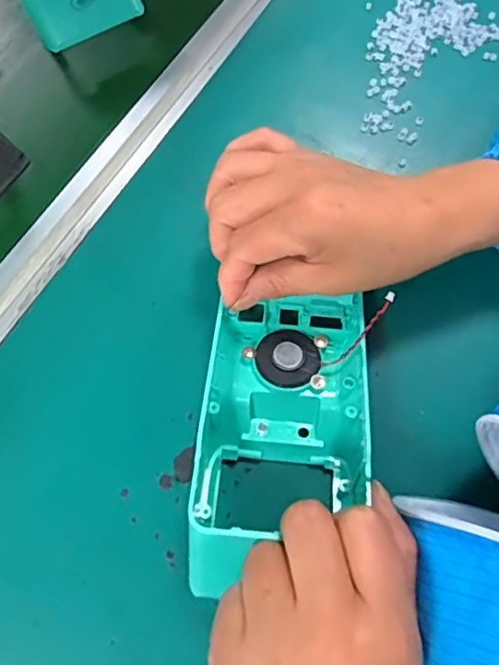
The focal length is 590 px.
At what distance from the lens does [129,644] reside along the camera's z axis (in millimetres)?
316

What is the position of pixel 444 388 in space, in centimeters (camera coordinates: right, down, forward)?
(11.1, 2.8, 34.6)

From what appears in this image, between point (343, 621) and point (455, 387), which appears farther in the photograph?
point (455, 387)

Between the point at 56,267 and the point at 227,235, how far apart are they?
0.128m

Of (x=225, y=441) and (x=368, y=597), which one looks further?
(x=225, y=441)

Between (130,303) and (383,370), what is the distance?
6.08 inches

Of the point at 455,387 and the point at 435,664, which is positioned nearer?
the point at 435,664

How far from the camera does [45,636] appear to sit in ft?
1.040

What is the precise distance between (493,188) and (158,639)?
0.914 feet

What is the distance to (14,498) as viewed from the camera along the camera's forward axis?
1.084ft

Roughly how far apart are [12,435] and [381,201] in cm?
23.3

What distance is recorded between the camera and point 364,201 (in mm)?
282

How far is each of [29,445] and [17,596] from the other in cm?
6.9

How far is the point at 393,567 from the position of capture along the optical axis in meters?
0.245

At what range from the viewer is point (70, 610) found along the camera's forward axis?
0.319 metres

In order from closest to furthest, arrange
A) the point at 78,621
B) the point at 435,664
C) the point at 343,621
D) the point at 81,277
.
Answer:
the point at 343,621 → the point at 435,664 → the point at 78,621 → the point at 81,277

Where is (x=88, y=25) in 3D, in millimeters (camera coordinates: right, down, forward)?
(-119, -226, 396)

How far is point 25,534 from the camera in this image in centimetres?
32.7

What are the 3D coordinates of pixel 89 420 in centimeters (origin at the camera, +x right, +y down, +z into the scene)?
(-8.8, 4.4, 34.0)

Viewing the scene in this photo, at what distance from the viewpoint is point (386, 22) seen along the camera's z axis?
0.413 meters

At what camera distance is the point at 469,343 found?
0.354 metres

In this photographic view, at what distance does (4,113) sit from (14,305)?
0.167 metres

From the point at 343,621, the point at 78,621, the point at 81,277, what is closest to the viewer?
the point at 343,621
